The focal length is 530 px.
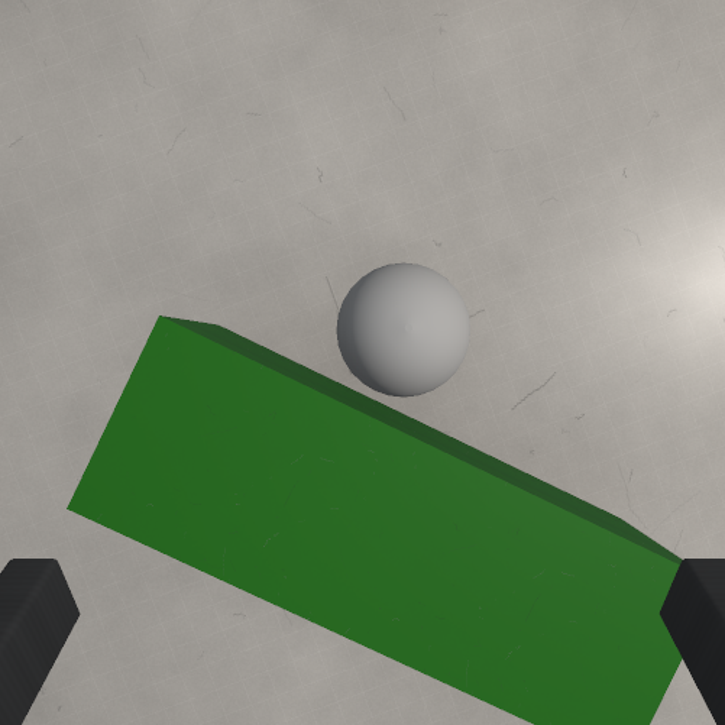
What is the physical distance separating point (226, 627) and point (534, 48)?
0.221 m

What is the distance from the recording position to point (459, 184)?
0.580 ft

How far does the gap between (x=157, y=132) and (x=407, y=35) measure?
8.9cm

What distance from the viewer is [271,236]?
178mm

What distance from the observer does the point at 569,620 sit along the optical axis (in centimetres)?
12.9

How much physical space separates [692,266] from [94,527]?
221 mm

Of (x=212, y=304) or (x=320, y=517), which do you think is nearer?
(x=320, y=517)

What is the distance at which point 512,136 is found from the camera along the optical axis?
0.579 feet

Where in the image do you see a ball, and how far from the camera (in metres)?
[403,330], 0.138 metres

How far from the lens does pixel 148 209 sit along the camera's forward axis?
0.582 ft

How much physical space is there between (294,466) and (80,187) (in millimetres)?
123

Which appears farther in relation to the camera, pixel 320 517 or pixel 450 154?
pixel 450 154

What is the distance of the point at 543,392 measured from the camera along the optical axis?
7.04 inches

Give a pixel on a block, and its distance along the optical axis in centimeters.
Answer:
[387, 534], 12.9 centimeters

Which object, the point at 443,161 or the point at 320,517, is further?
the point at 443,161

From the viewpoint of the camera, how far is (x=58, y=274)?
0.178 m

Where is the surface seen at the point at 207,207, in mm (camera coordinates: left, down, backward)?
(51, -51, -177)

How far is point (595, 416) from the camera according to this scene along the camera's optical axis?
0.179 m

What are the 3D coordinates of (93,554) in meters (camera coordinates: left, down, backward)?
(0.090, 0.065, -0.181)
